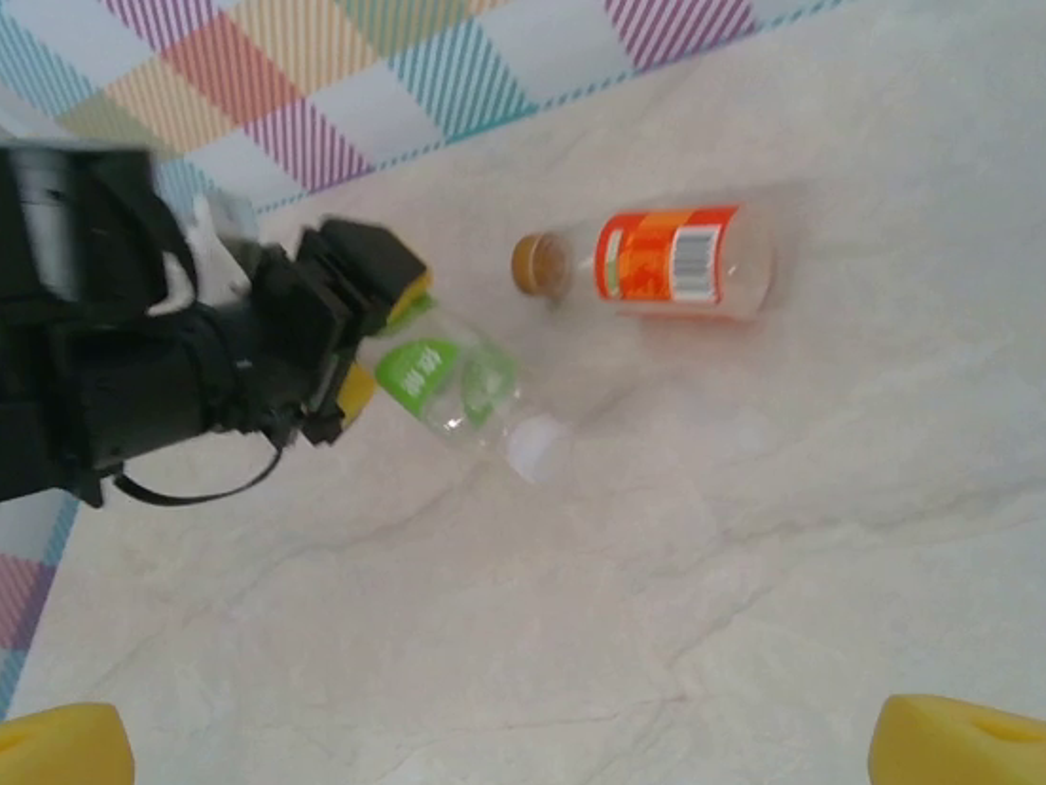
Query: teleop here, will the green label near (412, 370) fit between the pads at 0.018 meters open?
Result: no
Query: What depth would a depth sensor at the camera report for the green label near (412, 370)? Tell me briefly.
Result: 0.387 meters from the camera.
